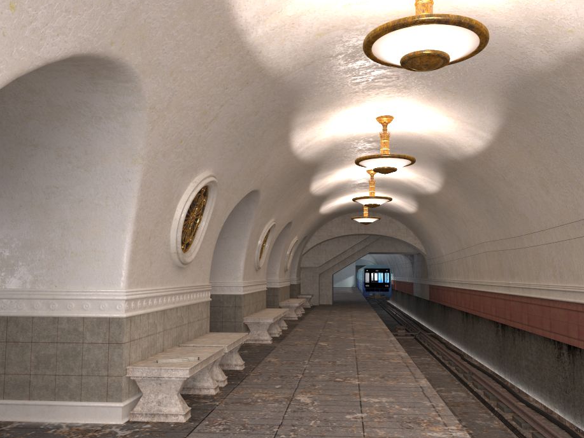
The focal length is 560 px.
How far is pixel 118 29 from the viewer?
146 inches

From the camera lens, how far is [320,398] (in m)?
6.28

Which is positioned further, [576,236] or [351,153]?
[351,153]

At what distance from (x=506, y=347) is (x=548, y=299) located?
10.9 feet

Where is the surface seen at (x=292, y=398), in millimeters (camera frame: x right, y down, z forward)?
(0, 2004, 6278)

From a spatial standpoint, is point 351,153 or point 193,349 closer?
point 193,349

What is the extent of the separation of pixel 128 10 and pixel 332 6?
2288 millimetres

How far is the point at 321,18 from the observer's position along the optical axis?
5486 millimetres

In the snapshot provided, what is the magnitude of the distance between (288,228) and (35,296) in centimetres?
1143

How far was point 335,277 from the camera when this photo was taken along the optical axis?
200 feet

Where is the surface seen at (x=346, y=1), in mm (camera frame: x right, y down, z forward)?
(505, -2025, 5287)

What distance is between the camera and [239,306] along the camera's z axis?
11239 millimetres

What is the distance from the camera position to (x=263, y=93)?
6562 mm

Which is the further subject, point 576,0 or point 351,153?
point 351,153

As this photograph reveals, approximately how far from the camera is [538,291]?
10.2 metres

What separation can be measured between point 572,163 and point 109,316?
6.02 metres

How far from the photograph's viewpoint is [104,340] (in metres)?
5.30

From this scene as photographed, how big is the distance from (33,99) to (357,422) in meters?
3.99

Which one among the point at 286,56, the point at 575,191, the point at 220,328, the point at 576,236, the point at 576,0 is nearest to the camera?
the point at 576,0

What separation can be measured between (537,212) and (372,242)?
15.7 meters

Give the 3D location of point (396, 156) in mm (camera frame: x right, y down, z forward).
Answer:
(1654, -982, 8920)

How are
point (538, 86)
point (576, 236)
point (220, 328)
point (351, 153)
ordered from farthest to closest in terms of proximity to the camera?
point (351, 153), point (220, 328), point (576, 236), point (538, 86)

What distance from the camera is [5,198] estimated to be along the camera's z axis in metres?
5.39
